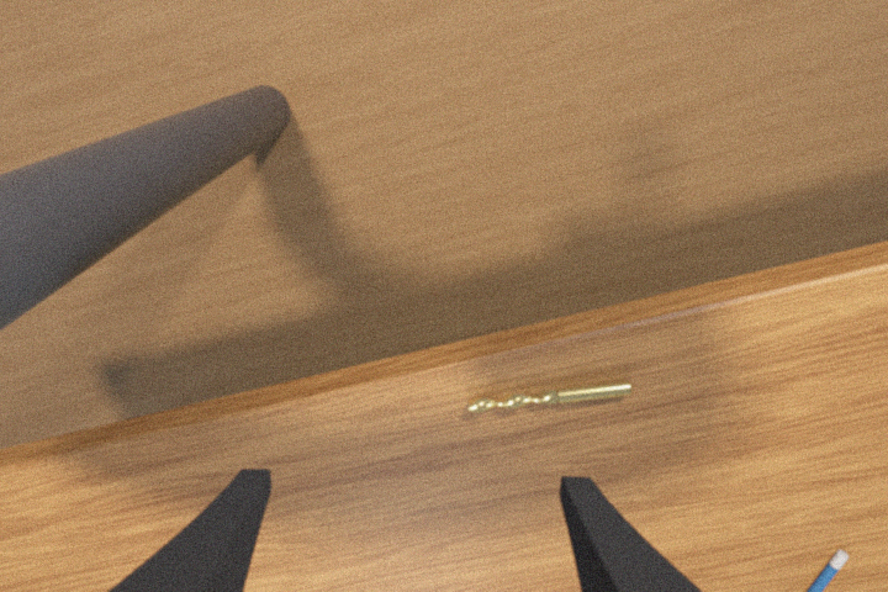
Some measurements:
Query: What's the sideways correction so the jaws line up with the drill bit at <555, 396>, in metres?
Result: right 0.083 metres
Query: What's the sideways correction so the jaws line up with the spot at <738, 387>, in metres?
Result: right 0.196 metres
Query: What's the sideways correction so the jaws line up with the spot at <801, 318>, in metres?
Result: right 0.223 metres
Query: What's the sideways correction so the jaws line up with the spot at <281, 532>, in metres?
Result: left 0.098 metres
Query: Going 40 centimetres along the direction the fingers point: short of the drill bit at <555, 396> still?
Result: no
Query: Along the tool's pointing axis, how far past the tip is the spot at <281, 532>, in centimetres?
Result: 22.8 centimetres
